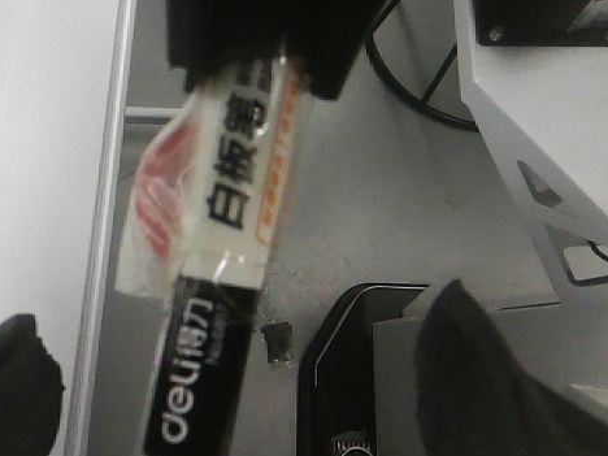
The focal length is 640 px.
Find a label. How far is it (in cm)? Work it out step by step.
Location: (198, 389)
Opposite edges: (160, 367), (241, 383)
Size in pixels = √((241 − 160)² + (383 − 367)²) = 83 px
Actual size ≈ 1.3 cm
Depth = focal length × actual size ÷ size in pixels = 640 × 1.3 ÷ 83 = 10.0 cm
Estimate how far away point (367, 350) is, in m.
0.951
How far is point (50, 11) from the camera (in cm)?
42.1
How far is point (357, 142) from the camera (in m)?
1.263
